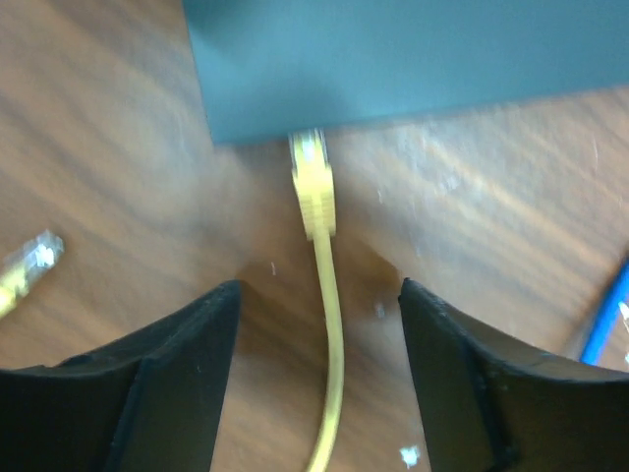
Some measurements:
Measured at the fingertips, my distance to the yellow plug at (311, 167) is 2 inches.
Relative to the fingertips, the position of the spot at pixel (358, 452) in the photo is lower.
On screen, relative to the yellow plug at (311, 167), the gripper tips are lower.
